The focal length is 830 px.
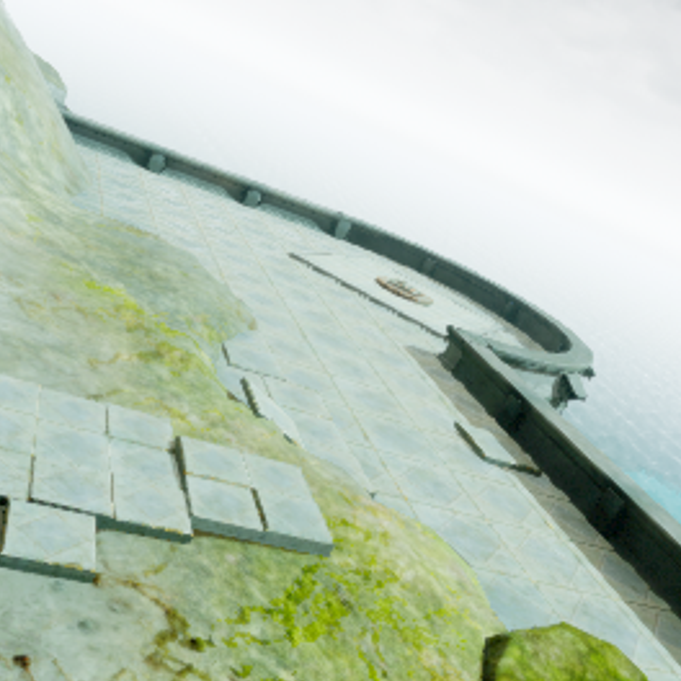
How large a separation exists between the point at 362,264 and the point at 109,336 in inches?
675

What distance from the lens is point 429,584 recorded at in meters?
9.28

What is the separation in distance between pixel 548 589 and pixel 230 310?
797cm

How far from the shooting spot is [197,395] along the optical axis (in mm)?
11304

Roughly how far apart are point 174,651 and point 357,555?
3021 millimetres

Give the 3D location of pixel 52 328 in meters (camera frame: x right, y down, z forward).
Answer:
(-4.08, -0.15, 11.31)

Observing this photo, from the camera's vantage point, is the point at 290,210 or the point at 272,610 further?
the point at 290,210

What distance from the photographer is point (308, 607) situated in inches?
308

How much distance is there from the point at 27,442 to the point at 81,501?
3.34ft

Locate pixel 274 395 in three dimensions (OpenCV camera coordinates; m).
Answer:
(-1.16, 0.95, 13.82)

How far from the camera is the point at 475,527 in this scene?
12702 mm

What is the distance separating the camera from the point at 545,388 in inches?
894

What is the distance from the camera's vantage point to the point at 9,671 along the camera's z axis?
5588 mm

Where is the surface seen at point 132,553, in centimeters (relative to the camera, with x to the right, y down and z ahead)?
(-194, 197, 743)

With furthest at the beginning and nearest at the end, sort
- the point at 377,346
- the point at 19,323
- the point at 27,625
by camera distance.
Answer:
the point at 377,346
the point at 19,323
the point at 27,625

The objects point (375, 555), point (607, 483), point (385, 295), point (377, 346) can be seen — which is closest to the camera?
point (375, 555)

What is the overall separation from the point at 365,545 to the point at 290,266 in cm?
1525

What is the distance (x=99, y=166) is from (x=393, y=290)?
1011 centimetres

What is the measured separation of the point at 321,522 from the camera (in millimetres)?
8978

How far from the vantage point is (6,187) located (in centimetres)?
1570

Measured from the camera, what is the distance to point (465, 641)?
851cm

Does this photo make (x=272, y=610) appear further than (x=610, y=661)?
No

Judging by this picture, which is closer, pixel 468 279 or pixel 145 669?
pixel 145 669
